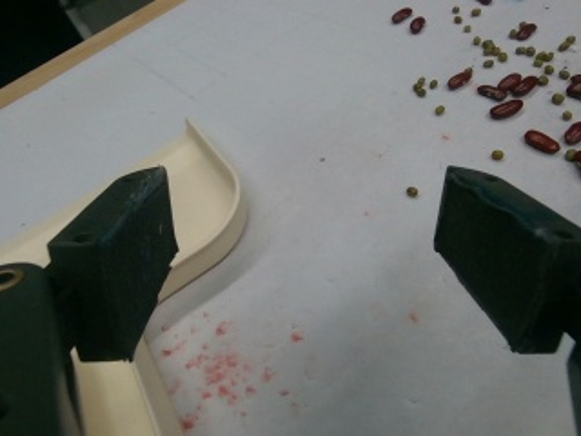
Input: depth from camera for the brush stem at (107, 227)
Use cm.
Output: Brush stem not visible
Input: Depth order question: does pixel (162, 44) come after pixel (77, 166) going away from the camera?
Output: Yes
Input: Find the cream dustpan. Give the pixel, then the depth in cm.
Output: (209, 195), 21.0 cm
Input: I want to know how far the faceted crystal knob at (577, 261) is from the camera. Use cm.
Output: Not in view
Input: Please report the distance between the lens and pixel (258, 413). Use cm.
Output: 14.0 cm
